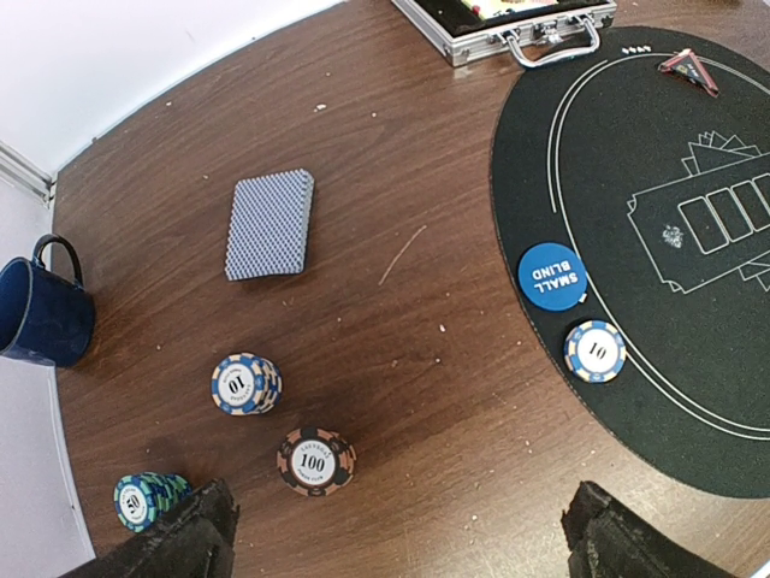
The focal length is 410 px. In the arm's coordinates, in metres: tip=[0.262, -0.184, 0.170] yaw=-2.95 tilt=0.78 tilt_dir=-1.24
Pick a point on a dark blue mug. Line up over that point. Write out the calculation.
Dark blue mug: at (46, 312)
Spot straight below the gripper: (433, 469)
Error right in the image ≈ -0.311 m
Error up in the image ≈ 0.095 m
Image right, in the arm's axes = (cos(yaw), sin(yaw)) = (cos(-2.95), sin(-2.95)) = (-0.982, -0.190)
Image up, in the arm's axes = (-sin(yaw), cos(yaw)) = (0.190, -0.982)
Move = error right · image right + error up · image up = -0.311 · (-0.982, -0.190) + 0.095 · (0.190, -0.982) = (0.323, -0.034) m
Goal = tip + move = (0.262, -0.184) + (0.323, -0.034) = (0.585, -0.218) m
Distance to move = √(0.323² + (-0.034)²) = 0.325 m
Lined up before moving (within 0.02 m)? 0.325 ≥ 0.02, so no
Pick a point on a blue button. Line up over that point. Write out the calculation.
Blue button: at (551, 273)
Spot straight below the gripper: (433, 469)
Error right in the image ≈ 0.084 m
Error up in the image ≈ 0.124 m
Image right, in the arm's axes = (cos(yaw), sin(yaw)) = (cos(-2.95), sin(-2.95)) = (-0.982, -0.190)
Image up, in the arm's axes = (-sin(yaw), cos(yaw)) = (0.190, -0.982)
Move = error right · image right + error up · image up = 0.084 · (-0.982, -0.190) + 0.124 · (0.190, -0.982) = (-0.059, -0.138) m
Goal = tip + move = (0.262, -0.184) + (-0.059, -0.138) = (0.203, -0.322) m
Distance to move = √((-0.059)² + (-0.138)²) = 0.150 m
Lined up before moving (within 0.02 m)? 0.150 ≥ 0.02, so no
